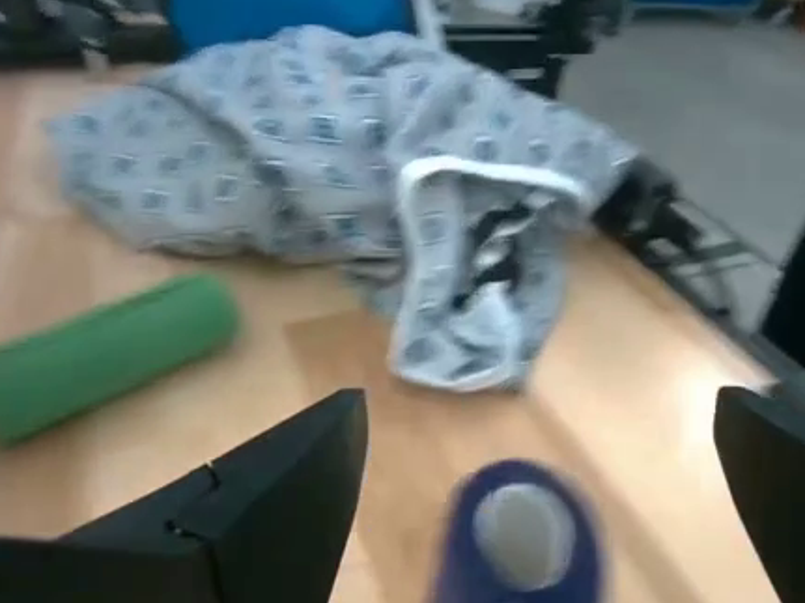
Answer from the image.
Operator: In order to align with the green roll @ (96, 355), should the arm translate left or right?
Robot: left
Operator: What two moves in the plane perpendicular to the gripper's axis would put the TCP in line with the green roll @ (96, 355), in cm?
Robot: left: 17.5; down: 4.8
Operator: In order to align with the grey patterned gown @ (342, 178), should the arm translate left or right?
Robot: left
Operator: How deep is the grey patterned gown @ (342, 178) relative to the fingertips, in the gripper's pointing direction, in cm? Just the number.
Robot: 22.2
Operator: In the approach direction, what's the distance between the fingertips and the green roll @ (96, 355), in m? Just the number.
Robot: 0.129
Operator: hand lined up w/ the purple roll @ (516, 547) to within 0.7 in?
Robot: nope
